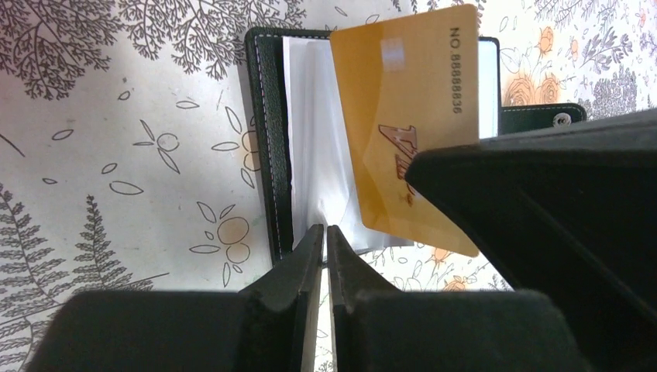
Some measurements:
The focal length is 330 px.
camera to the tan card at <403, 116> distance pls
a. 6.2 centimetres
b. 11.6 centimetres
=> b.
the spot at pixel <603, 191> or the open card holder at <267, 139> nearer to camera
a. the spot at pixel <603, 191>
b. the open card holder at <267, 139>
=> a.
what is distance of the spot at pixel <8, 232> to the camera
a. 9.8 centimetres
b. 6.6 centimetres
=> a.
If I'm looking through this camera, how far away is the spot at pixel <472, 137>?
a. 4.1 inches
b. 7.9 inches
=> a.
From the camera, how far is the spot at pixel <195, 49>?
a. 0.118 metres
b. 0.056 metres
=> a.
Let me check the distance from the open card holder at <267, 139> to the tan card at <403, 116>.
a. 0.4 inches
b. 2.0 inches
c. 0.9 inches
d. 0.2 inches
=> b.
